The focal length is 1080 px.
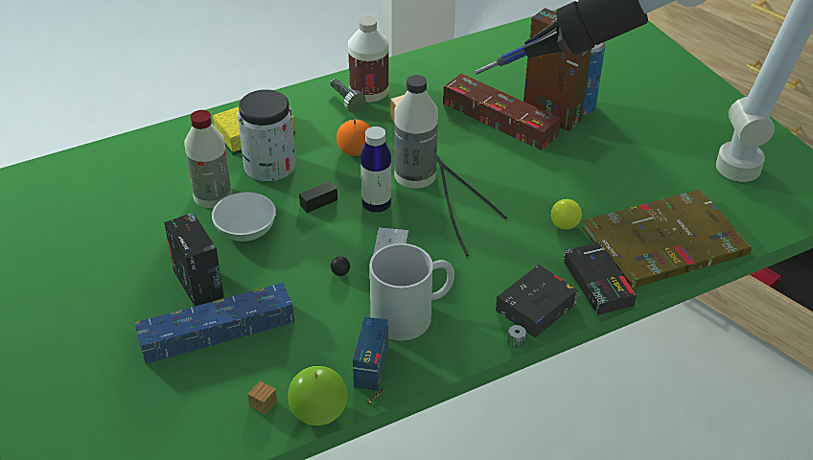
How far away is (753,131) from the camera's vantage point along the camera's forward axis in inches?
65.37

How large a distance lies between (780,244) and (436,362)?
1.867 ft

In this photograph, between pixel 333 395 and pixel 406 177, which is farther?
pixel 406 177

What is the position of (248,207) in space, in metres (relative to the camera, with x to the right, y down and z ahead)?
(-0.241, -0.034, 1.654)

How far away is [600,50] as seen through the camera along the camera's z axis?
1.77 metres

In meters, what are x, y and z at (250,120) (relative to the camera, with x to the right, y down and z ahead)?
(-0.236, -0.166, 1.639)

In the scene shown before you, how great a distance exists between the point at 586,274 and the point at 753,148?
14.91 inches

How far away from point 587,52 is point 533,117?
5.40 inches

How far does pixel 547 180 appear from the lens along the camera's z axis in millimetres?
1726

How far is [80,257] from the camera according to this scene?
159.0 cm

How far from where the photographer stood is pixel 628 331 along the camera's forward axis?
8.417 feet

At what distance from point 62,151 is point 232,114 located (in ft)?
0.93

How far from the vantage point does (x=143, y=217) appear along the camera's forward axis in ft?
5.43

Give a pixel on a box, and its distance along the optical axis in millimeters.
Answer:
(501, 111), 1796 millimeters

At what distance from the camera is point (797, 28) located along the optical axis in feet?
5.09

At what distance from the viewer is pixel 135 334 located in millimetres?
1479

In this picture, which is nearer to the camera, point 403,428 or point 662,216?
point 662,216

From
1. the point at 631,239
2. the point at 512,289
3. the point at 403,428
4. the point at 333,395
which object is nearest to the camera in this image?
the point at 333,395

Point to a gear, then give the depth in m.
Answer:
[516, 336], 1.454 m
